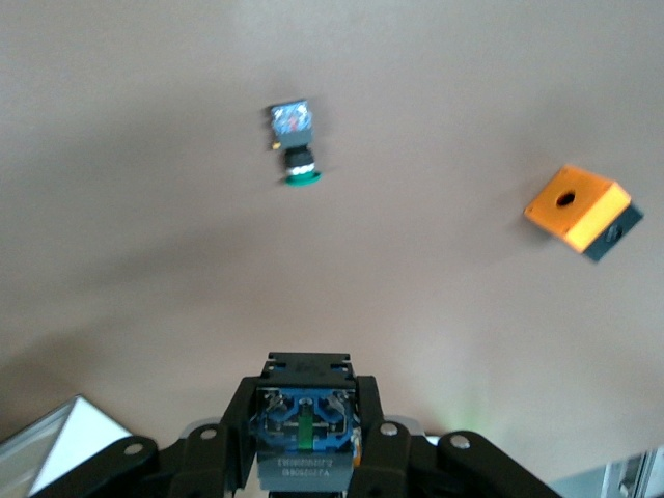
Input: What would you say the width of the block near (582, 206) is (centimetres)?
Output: I'd say 9.7 cm.
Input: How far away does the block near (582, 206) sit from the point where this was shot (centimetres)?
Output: Maybe 42.2 cm.
